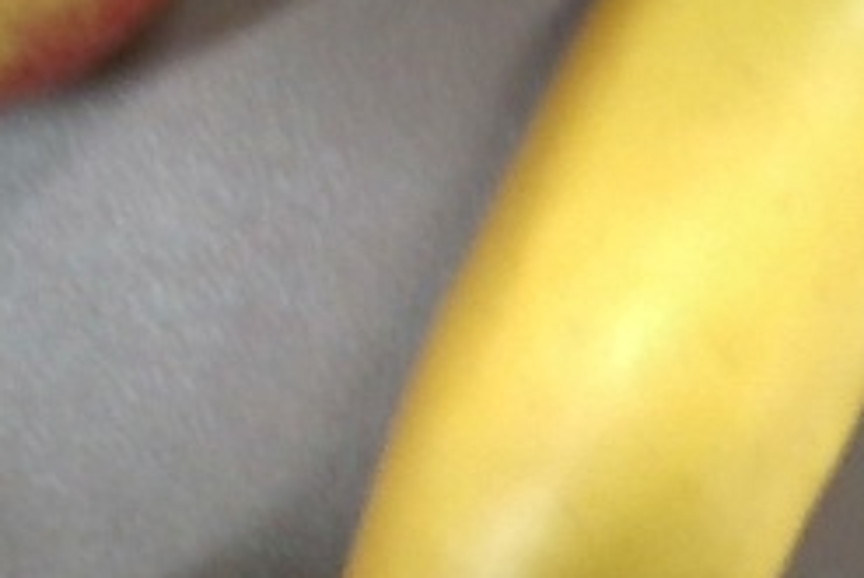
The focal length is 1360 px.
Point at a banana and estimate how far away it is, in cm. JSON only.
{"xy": [750, 162], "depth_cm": 10.8}
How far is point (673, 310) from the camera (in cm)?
10.9
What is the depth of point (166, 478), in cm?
14.9
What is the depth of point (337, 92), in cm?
14.1
